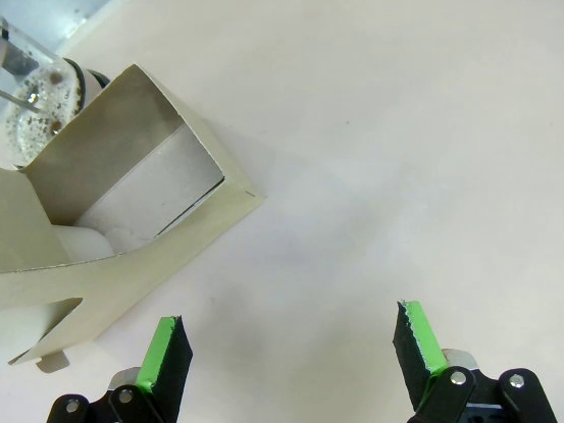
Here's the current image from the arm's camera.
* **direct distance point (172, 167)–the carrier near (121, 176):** 4 centimetres.
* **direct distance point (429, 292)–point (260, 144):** 15 centimetres.
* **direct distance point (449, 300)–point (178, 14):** 30 centimetres.
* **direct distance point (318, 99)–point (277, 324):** 16 centimetres.
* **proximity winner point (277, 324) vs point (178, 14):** Point (277, 324).
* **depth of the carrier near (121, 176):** 26 centimetres.
